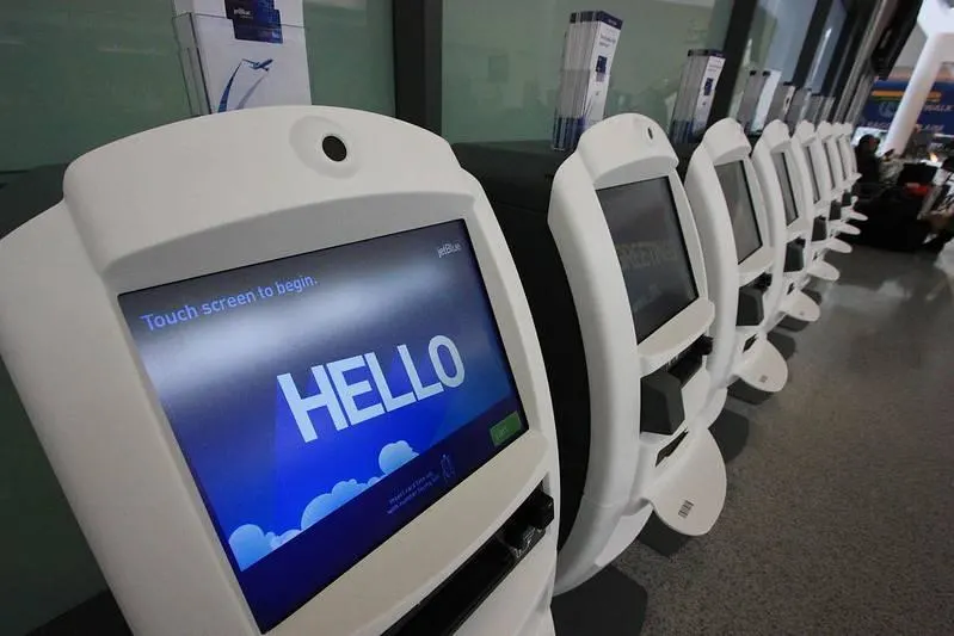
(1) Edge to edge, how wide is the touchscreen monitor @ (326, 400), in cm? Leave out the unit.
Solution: 30.2
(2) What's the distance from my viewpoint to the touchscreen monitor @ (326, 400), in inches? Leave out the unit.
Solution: 22.5
